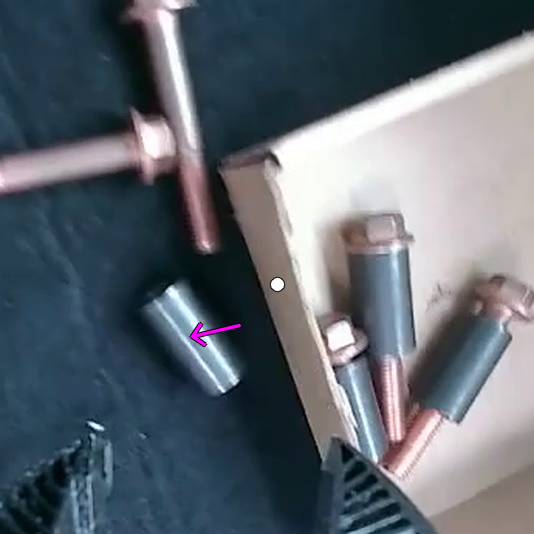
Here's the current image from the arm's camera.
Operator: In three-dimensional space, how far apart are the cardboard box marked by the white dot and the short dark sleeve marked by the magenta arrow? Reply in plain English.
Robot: Just about 30 millimetres.
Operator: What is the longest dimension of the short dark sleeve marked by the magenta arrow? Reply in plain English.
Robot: 38 millimetres or so.
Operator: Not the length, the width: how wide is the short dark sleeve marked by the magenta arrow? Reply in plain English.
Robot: Maybe 16 millimetres.
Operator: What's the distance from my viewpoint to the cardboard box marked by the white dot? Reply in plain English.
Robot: Around 206 millimetres.
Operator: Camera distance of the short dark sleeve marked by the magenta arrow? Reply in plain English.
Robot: Looks like 205 millimetres.
